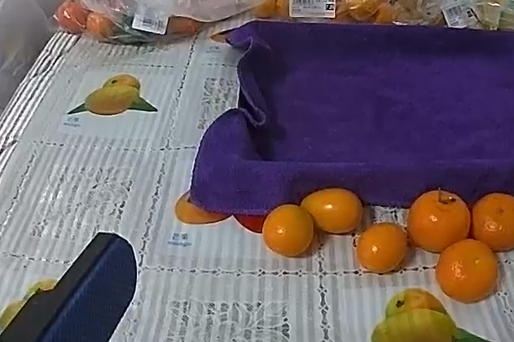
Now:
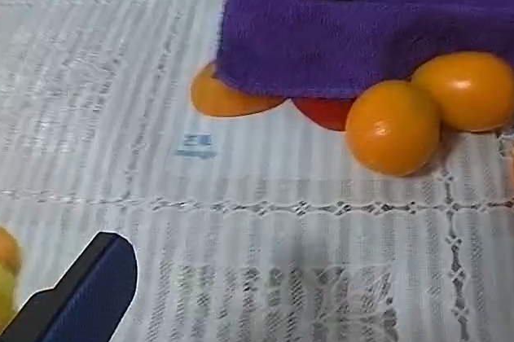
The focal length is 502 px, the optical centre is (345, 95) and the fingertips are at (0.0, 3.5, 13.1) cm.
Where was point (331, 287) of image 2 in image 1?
[254, 312]
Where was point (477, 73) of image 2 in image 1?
[338, 200]
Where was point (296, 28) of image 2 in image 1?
[236, 176]
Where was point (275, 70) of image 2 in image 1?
[224, 199]
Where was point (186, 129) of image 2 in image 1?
[174, 230]
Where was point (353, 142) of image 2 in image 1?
[266, 238]
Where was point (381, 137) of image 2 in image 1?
[280, 234]
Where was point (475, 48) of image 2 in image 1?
[339, 186]
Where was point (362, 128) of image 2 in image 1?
[270, 230]
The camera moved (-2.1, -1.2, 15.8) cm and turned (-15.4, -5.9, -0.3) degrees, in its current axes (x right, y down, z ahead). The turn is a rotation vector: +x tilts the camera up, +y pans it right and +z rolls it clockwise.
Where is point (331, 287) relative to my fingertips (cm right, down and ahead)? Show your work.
Match in image 1: (254, 312)
Lens distortion: too large to triangulate
Depth by eye ≈ 16.0 cm
Right of the camera ≈ -0.5 cm
Down from the camera ≈ 6.4 cm
From the fingertips = (right, down, depth) - fingertips = (-0.5, 6.4, 16.0) - (0.0, 3.5, 13.1) = (-0.5, 2.9, 2.9) cm
Would the fingertips close on that exact spot? no
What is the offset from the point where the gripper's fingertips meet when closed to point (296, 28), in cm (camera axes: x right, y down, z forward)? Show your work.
Match in image 1: (236, 176)
Lens distortion: too large to triangulate
Depth by eye ≈ 19.2 cm
Right of the camera = (x - centre x) * depth / focal length = (296 - 345) * 19.2 / 502 = -1.9 cm
Down from the camera = (y - centre y) * depth / focal length = (28 - 95) * 19.2 / 502 = -2.6 cm
From the fingertips = (right, down, depth) - fingertips = (-1.9, -2.6, 19.2) - (0.0, 3.5, 13.1) = (-1.9, -6.1, 6.1) cm
Would the fingertips close on that exact spot? no
